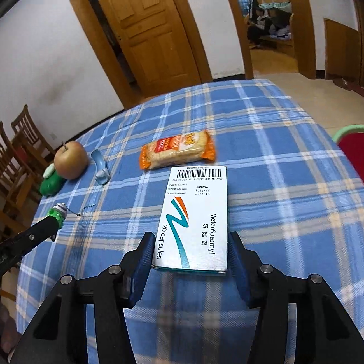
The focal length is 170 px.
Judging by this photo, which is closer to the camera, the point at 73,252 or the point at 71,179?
the point at 73,252

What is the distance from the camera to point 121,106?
170.2cm

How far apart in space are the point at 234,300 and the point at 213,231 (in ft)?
0.189

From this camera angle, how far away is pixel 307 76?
142.3 centimetres

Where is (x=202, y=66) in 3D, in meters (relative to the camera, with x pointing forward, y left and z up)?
(1.457, -0.181, 1.168)

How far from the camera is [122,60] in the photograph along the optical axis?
179.8 cm

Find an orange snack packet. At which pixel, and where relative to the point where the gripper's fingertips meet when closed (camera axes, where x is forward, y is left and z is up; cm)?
(177,153), offset (6.8, 1.5, 7.7)

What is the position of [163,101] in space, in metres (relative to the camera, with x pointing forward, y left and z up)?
(0.349, 0.043, 0.175)

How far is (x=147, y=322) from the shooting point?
107 millimetres

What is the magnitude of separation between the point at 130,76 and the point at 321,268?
8.592ft

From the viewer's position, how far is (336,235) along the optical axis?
0.098 meters

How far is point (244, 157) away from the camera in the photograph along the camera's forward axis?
18.5cm

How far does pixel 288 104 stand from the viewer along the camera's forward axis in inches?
8.97

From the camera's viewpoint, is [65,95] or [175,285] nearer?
[175,285]

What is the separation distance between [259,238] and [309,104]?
61.54 inches

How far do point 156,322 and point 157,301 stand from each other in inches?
0.79

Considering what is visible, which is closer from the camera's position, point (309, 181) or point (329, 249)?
point (329, 249)

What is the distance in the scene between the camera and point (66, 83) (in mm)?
1338
